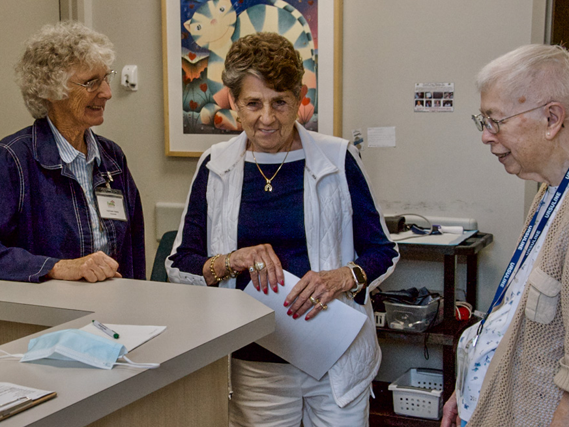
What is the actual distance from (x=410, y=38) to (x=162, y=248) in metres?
1.70

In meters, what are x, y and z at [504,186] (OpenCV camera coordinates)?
(1.13, -0.14, 3.38)

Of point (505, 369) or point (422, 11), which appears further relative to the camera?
point (422, 11)

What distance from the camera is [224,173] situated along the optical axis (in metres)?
2.00

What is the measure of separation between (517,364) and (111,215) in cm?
126

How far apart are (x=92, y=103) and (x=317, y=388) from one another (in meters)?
1.11

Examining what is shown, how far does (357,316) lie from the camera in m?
1.89

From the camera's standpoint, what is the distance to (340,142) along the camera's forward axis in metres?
2.02

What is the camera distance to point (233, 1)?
3.73 m

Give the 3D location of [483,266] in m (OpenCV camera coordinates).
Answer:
(1.05, 0.28, 3.47)

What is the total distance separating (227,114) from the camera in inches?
150

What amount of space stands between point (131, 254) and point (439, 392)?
1.77 metres

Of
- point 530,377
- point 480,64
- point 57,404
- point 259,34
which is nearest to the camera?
point 57,404

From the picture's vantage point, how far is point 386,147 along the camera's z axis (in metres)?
3.57

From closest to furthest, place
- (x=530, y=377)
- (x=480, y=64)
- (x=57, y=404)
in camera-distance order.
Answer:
(x=57, y=404) → (x=530, y=377) → (x=480, y=64)

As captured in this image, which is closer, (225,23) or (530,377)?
(530,377)

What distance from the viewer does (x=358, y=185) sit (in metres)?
2.00

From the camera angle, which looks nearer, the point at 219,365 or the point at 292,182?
the point at 219,365

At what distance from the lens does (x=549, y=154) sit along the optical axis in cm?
148

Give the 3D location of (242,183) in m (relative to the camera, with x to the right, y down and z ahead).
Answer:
(-0.13, -0.09, 1.99)

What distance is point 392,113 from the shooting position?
3543mm

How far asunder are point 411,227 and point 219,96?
4.44 feet

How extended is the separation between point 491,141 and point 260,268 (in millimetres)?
701
